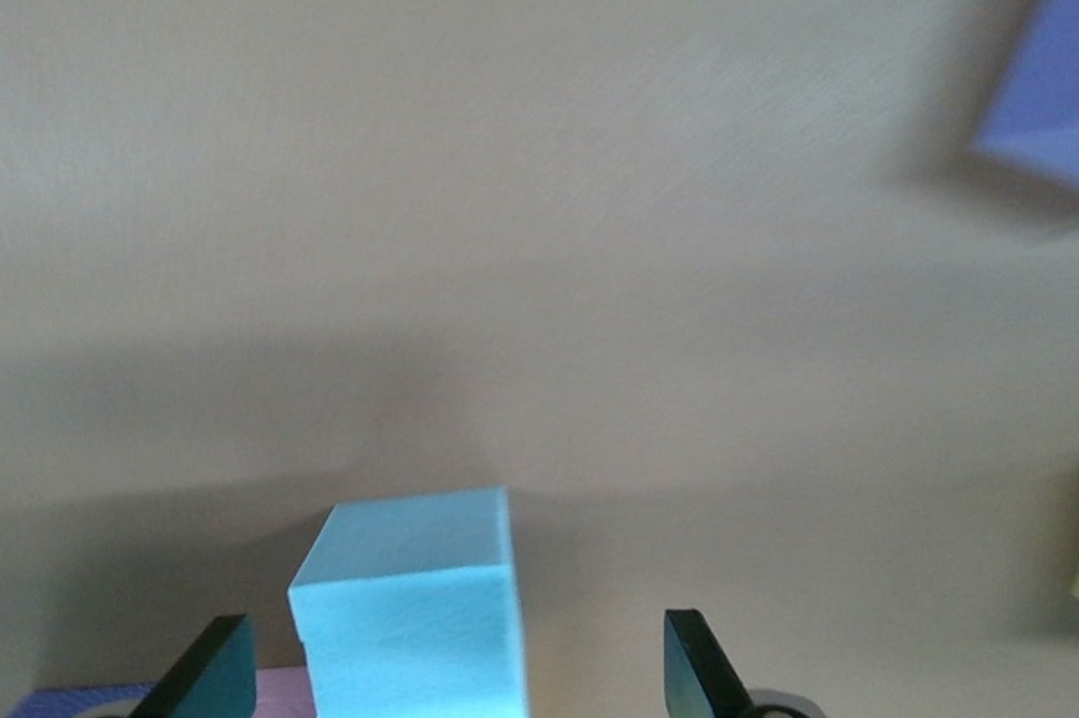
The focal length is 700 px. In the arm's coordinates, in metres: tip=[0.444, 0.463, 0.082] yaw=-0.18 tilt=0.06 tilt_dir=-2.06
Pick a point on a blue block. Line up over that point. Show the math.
Blue block: pixel (403, 592)
Going straight down, the gripper lands at: (465, 580)
Gap right in the image: about -0.017 m
Gap up in the image: about -0.003 m
Image right, in the arm's axes = (cos(yaw), sin(yaw)) = (cos(-0.18), sin(-0.18)) = (0.984, -0.179)
Image up, in the arm's axes = (-sin(yaw), cos(yaw)) = (0.179, 0.984)
Move = gap right * image right + gap up * image up = -0.017 * (0.984, -0.179) + (-0.003) * (0.179, 0.984) = (-0.017, 0.000) m
Target = tip + move = (0.444, 0.463) + (-0.017, 0.000) = (0.427, 0.463) m
Length of the move = sqrt((-0.017)^2 + 0.000^2) = 0.017 m
Lined up before the move (within 0.02 m)? 0.017 < 0.02, so yes
